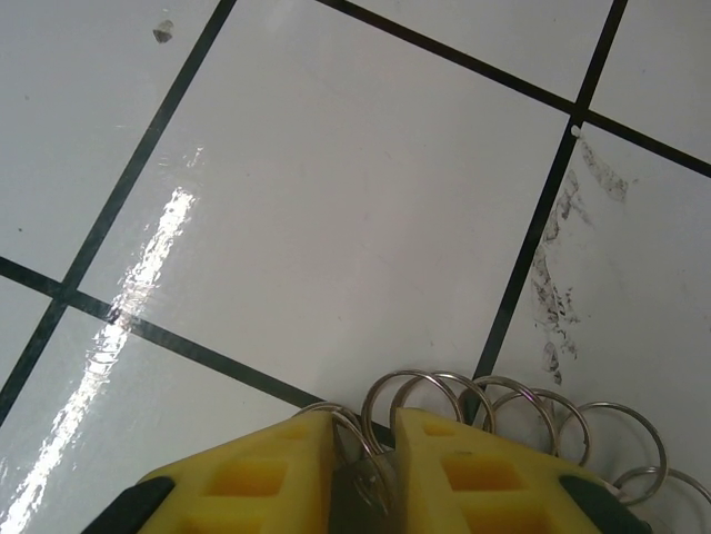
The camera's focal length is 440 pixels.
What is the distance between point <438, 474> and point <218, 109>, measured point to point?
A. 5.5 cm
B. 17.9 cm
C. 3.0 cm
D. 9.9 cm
D
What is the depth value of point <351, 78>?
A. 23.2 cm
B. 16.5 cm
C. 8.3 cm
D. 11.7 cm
D
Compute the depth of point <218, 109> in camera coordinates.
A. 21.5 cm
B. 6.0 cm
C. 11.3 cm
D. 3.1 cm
C
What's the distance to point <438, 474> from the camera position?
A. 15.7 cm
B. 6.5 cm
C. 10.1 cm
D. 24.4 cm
B
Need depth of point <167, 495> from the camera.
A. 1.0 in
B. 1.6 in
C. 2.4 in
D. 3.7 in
C
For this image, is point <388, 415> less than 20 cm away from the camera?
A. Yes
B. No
A
